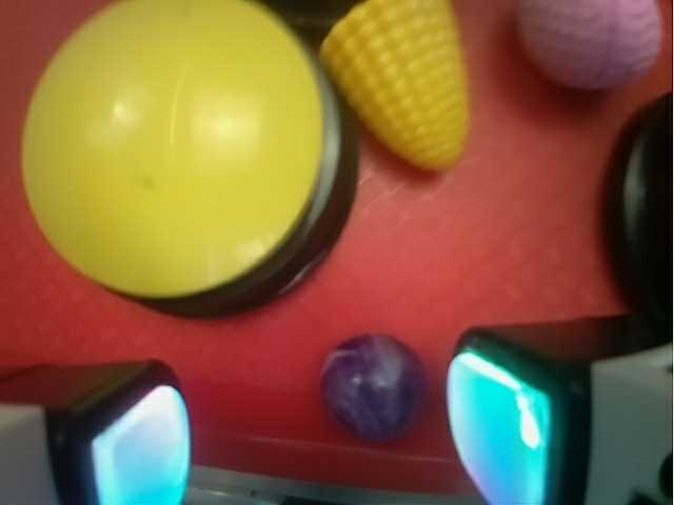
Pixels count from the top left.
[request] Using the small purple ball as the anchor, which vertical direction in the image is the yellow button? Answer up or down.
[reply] up
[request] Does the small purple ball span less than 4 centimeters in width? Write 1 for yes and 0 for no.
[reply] 1
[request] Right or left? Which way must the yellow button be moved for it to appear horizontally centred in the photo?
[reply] right
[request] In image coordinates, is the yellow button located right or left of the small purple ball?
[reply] left
